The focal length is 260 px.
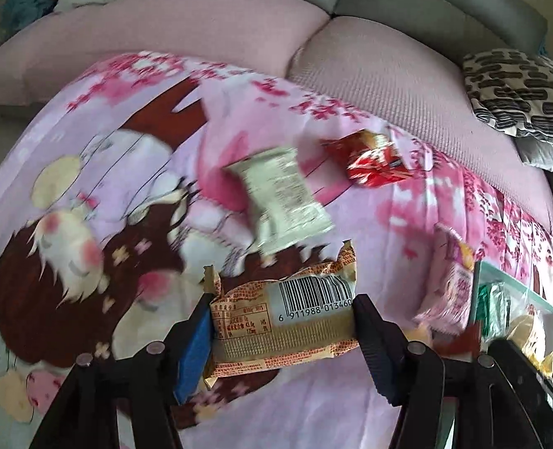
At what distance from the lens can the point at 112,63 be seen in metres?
0.256

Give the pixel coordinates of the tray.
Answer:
(549, 309)

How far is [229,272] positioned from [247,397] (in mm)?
91

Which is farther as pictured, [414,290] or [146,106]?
[146,106]

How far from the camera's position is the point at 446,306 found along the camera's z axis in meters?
0.163

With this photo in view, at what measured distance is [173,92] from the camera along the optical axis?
240mm

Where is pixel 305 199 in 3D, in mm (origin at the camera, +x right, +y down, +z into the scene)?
(23, -20, 198)

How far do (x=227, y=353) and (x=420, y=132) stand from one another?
0.366 metres

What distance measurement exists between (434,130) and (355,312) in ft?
1.142

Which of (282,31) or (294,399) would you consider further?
(282,31)

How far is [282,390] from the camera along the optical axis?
0.149 m

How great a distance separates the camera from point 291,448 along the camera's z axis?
0.129m

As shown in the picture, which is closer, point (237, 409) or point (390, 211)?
point (237, 409)

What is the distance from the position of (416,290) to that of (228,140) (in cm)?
21.6

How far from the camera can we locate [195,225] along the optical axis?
186mm

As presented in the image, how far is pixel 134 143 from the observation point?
0.653 ft

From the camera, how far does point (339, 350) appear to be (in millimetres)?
101

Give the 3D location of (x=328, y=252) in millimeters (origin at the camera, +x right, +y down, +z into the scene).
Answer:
(41, 22, 198)
